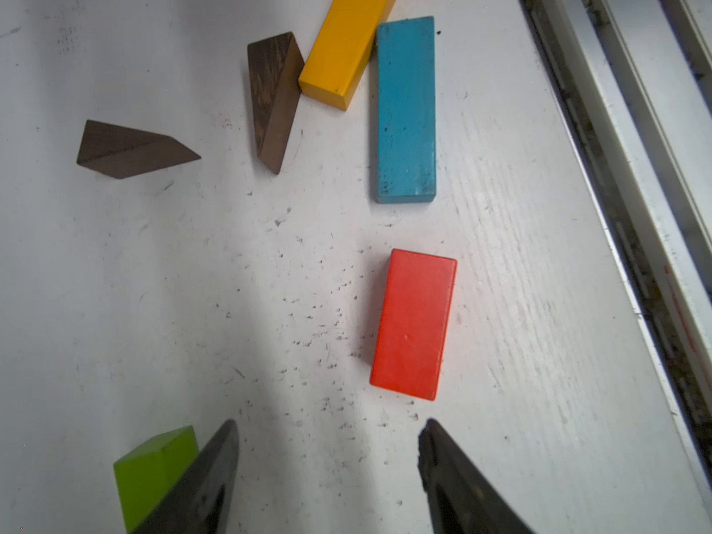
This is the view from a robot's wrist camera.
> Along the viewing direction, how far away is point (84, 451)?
Approximately 18.3 cm.
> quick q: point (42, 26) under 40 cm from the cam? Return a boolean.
True
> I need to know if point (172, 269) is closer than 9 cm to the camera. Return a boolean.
False
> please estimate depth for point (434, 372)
Approximately 13.6 cm.
